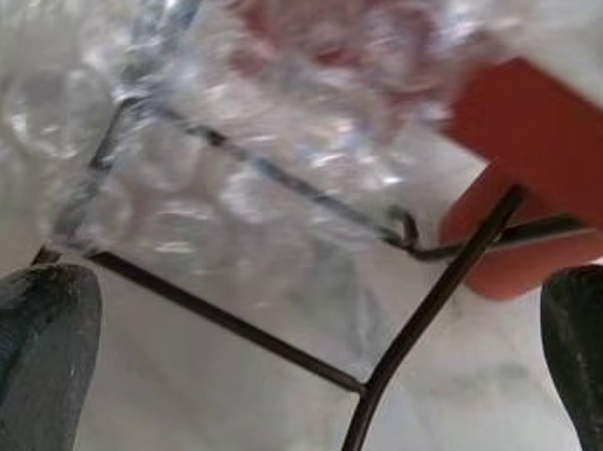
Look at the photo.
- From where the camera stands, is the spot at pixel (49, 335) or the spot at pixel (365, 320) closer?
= spot at pixel (49, 335)
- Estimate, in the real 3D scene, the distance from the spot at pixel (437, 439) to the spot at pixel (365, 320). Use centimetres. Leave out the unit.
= 19.0
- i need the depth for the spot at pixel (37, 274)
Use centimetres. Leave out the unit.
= 8.9
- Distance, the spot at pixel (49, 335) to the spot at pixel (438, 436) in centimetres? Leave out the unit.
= 96.8
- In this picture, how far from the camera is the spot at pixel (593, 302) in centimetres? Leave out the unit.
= 9.0
